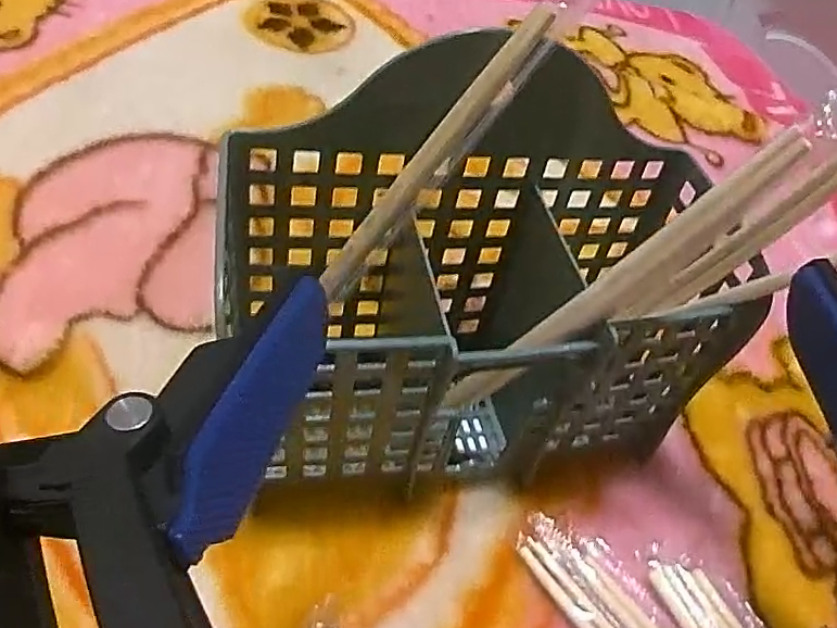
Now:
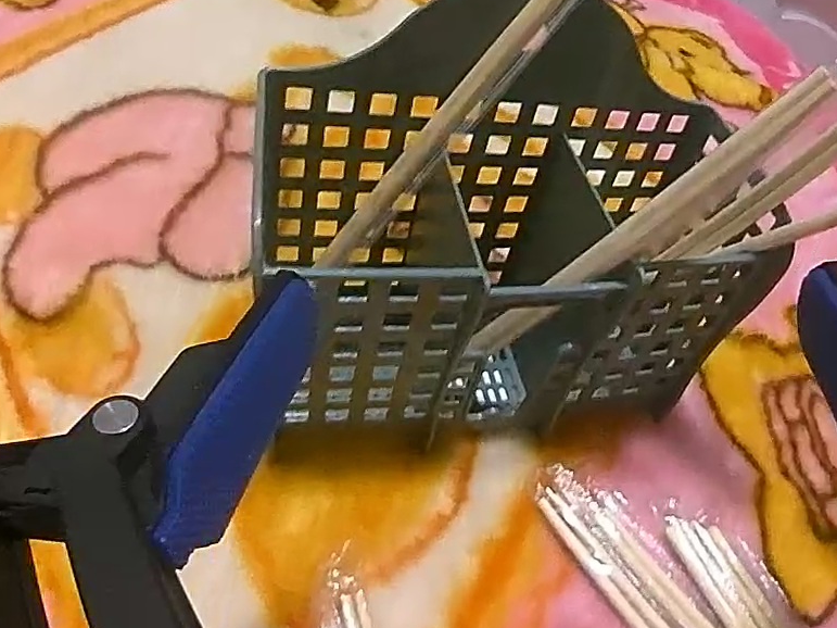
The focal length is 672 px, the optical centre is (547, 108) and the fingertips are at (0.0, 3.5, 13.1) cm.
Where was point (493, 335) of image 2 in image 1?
[468, 391]
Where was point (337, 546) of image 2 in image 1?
[319, 599]
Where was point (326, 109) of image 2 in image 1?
[291, 169]
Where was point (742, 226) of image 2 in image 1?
[718, 275]
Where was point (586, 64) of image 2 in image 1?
[556, 116]
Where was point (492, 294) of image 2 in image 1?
[461, 359]
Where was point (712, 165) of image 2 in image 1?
[686, 224]
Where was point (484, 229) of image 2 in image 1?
[458, 280]
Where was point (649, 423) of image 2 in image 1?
[632, 466]
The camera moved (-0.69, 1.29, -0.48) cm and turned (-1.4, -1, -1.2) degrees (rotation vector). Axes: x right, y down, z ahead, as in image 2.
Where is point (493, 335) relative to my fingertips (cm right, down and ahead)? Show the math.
In image 1: (468, 391)
Lens distortion: too large to triangulate
Estimated depth: about 20.4 cm
Right of the camera: about -1.7 cm
Down from the camera: about 7.2 cm
Offset = (right, down, depth) - fingertips = (-1.7, 7.2, 20.4) - (0.0, 3.5, 13.1) = (-1.7, 3.7, 7.3) cm
Between the fingers? no
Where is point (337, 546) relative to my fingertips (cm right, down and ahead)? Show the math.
In image 1: (319, 599)
Lens distortion: too large to triangulate
Estimated depth: about 18.8 cm
Right of the camera: about -7.3 cm
Down from the camera: about 15.2 cm
Offset = (right, down, depth) - fingertips = (-7.3, 15.2, 18.8) - (0.0, 3.5, 13.1) = (-7.3, 11.7, 5.7) cm
Between the fingers? no
